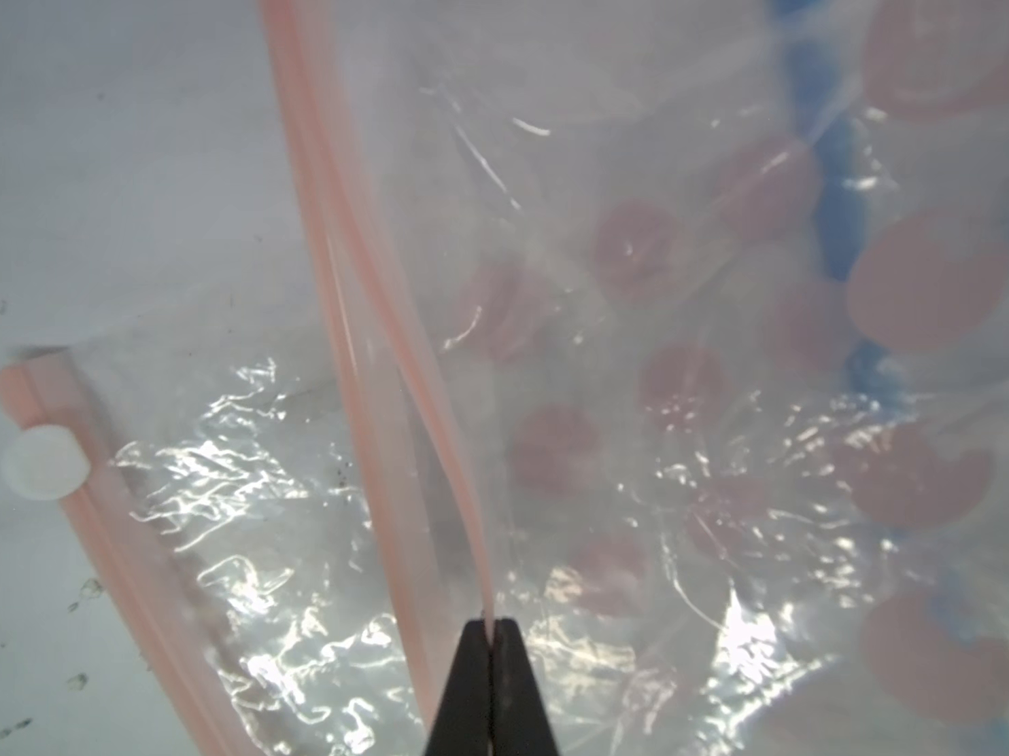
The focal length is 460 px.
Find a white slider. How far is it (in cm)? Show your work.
Pixel: (43, 465)
Edge pixels: (9, 485), (78, 442)
Size in pixels = √((78 - 9)² + (485 - 442)²) = 81 px
Actual size ≈ 1.8 cm
Distance from the camera = focal length · actual size / size in pixels = 460 · 1.8 / 81 = 10.2 cm
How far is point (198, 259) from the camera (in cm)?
10.5
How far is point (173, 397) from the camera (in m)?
0.107
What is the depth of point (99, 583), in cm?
11.1
